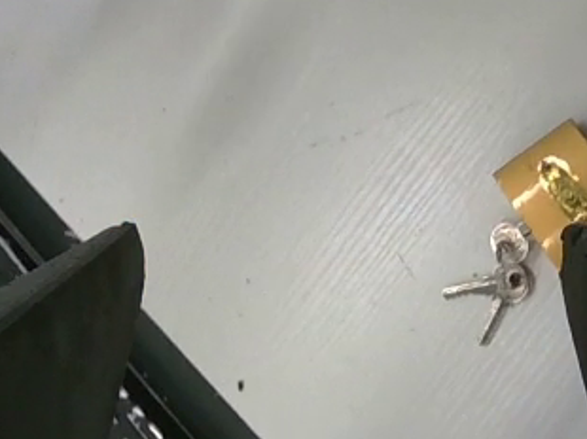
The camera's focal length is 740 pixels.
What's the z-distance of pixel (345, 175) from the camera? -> ~40 centimetres
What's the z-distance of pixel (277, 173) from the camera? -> ~42 centimetres
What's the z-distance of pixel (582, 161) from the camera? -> ~32 centimetres
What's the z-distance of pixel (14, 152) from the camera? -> ~53 centimetres
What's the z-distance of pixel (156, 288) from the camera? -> ~46 centimetres
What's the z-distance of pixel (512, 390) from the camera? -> ~35 centimetres
